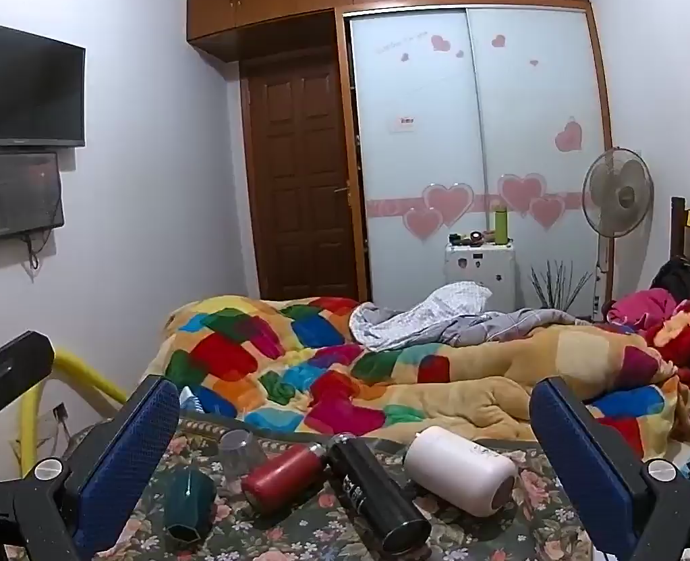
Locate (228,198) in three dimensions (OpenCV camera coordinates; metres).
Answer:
(-0.859, -0.603, 2.966)

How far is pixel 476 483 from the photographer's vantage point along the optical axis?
423 mm

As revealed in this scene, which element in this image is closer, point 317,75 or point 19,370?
point 19,370

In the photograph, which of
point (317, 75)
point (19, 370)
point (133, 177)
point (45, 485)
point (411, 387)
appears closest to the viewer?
point (45, 485)

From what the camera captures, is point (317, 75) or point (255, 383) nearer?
point (255, 383)

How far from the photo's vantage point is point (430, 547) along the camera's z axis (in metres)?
0.41

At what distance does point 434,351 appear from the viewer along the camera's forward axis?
1.02 meters

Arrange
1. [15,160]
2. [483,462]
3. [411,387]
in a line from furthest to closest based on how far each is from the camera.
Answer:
1. [15,160]
2. [411,387]
3. [483,462]

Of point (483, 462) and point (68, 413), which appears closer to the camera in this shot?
point (483, 462)

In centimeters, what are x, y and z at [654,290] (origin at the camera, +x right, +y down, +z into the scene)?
(115.0, 5.0, 124.2)

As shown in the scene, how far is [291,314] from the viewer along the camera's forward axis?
1364mm

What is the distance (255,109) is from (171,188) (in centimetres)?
109.5

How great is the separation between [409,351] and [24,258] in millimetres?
1352

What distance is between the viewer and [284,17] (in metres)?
2.12

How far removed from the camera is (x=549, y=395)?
0.10m

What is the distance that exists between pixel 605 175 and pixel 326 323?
1400 millimetres

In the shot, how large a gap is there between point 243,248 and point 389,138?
1508mm

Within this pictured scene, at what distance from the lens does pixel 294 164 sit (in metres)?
2.96

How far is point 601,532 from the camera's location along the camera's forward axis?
0.07m

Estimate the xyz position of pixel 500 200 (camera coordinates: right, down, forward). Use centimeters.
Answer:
(86.7, -44.4, 219.4)

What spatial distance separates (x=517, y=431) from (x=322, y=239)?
2.46m

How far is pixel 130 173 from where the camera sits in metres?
1.83

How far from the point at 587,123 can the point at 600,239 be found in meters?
0.71
